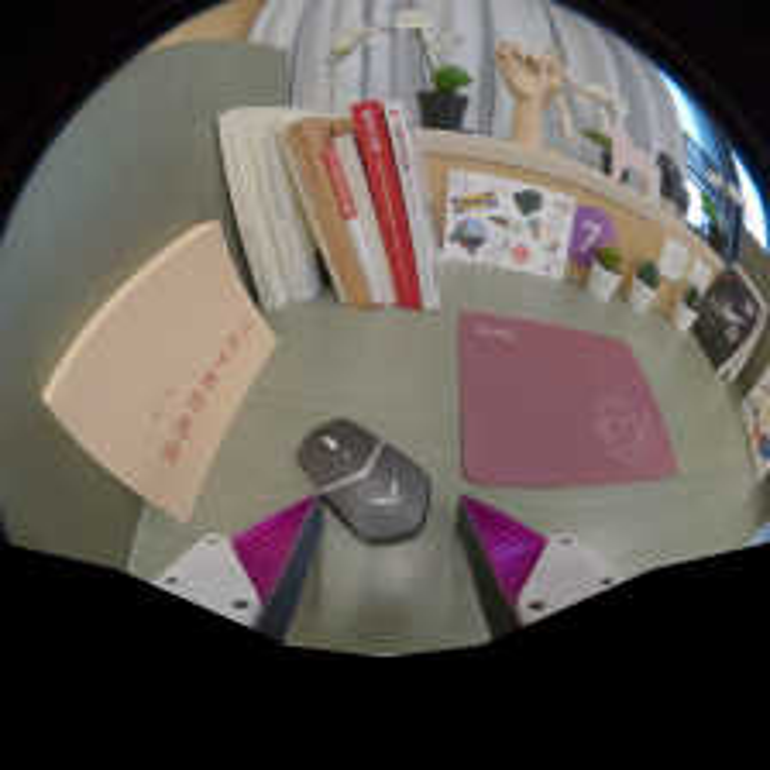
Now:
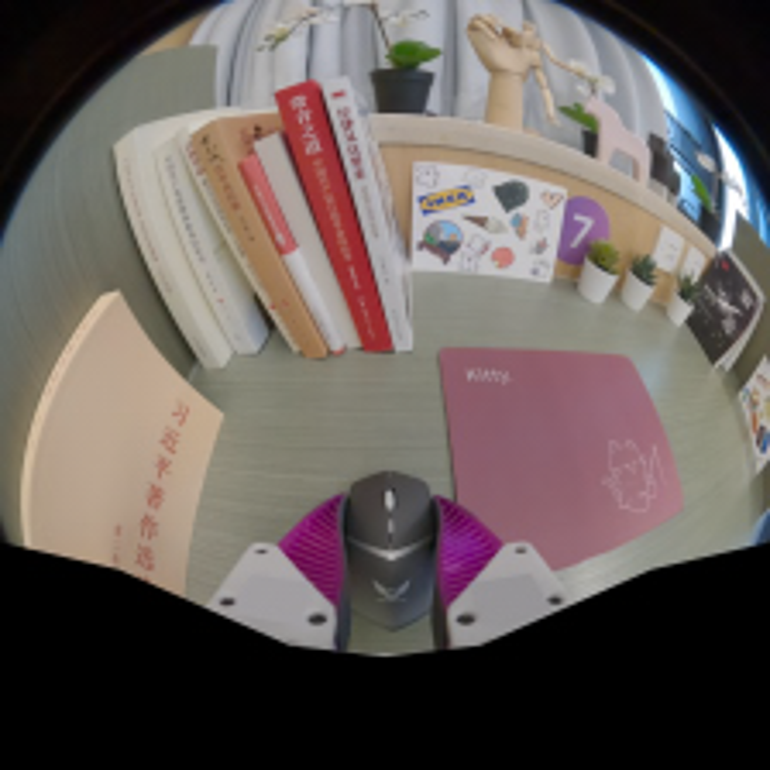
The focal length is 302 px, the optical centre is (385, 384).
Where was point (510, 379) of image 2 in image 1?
[515, 338]
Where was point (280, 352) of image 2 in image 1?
[330, 302]
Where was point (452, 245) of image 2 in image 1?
[477, 240]
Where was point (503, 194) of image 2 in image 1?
[521, 200]
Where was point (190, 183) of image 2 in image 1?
[281, 159]
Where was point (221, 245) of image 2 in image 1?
[298, 210]
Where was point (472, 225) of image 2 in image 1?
[495, 224]
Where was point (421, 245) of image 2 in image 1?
[451, 238]
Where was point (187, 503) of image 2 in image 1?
[233, 396]
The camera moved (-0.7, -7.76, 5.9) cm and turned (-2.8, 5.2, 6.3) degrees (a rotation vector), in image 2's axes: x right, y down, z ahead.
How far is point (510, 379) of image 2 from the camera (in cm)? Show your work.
In image 1: (515, 338)
Lens distortion: too large to triangulate
Estimated depth ≈ 26.8 cm
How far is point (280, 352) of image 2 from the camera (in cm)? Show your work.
In image 1: (330, 302)
Lens distortion: small
Corrected for the turn = (330, 302) rotated by (2.8, -5.2, -6.3) degrees = (290, 292)
Disparity in y = 292 - 352 = -60 px
Pixels from centre = 292 - 384 = -92 px
Depth = (focal length · move down - pixels from centre · move ahead) / disparity = (302 · (-7.76) - (-92) · 5.9) / (-60) = (-2343.52 - (-542.8)) / (-60) = -1800.72 / (-60) = 30.0 cm
